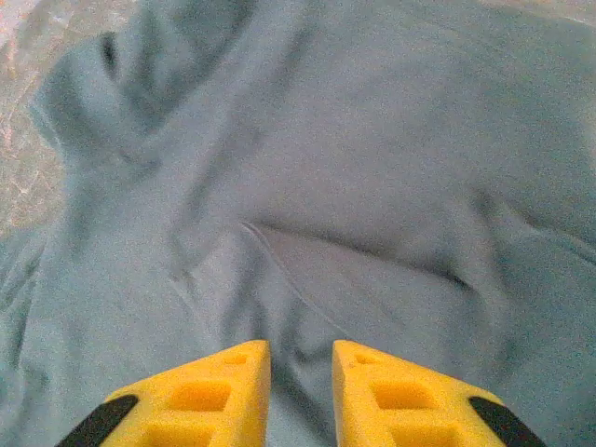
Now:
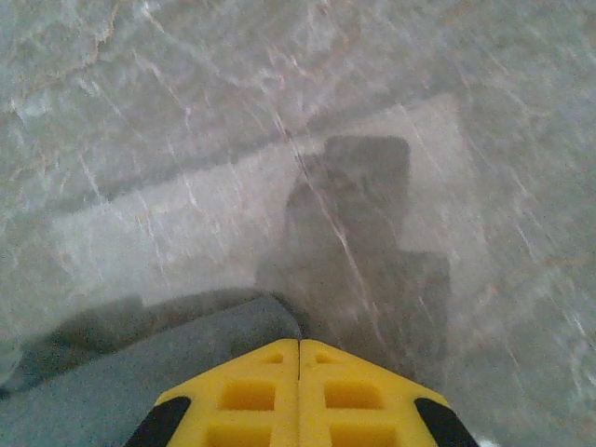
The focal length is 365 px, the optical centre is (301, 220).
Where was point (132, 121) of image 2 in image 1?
out of view
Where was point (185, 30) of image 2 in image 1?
out of view
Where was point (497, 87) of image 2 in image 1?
out of view
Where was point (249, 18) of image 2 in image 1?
out of view
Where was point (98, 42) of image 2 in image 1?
out of view
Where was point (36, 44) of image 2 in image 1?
out of view
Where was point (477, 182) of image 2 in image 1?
out of view
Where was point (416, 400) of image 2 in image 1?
on the gripper
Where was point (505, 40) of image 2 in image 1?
out of view
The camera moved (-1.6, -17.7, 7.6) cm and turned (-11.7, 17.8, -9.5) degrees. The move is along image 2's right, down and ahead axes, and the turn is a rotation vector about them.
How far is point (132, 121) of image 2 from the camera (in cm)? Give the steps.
Match in image 1: out of view, so can't triangulate
Depth by eye ~ 9.9 cm
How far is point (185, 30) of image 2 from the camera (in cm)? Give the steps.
Match in image 1: out of view, so can't triangulate
Depth by eye ~ 9.4 cm
